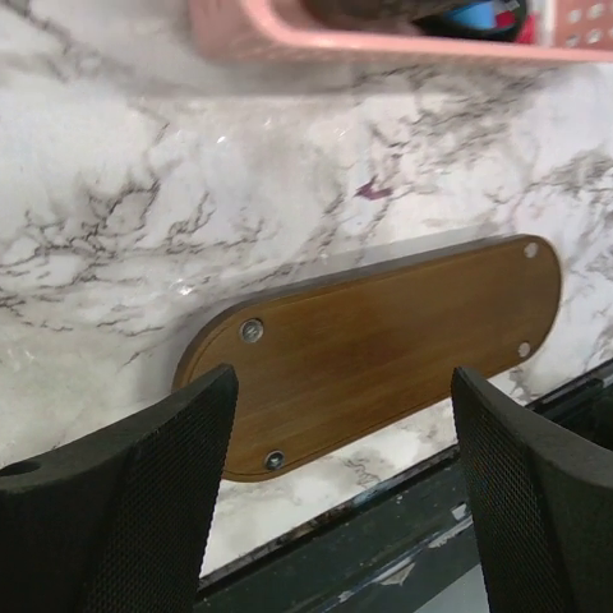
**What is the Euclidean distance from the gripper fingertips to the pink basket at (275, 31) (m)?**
0.114 m

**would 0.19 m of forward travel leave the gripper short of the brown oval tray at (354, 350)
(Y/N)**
N

